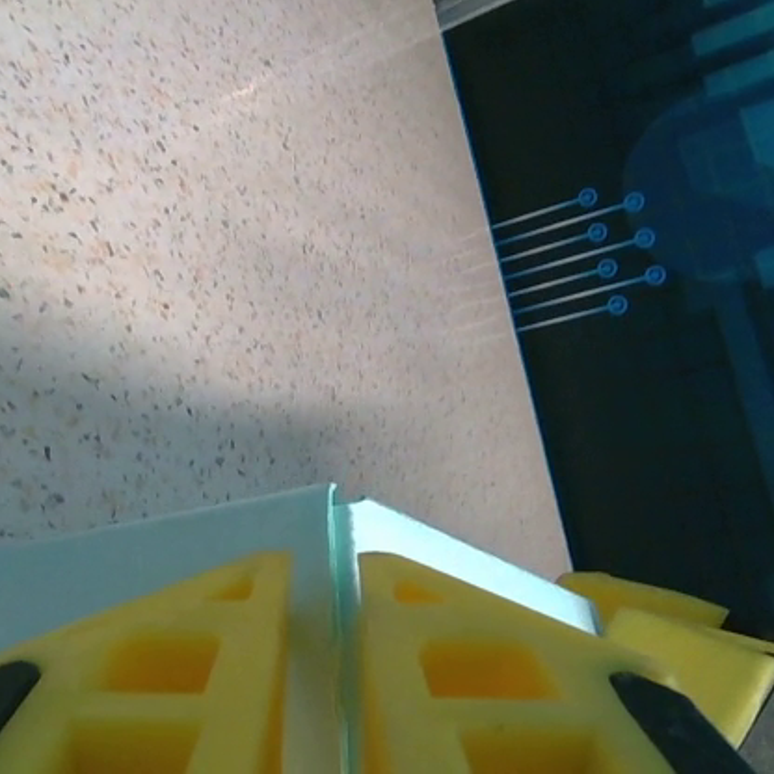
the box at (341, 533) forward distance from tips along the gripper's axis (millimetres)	7
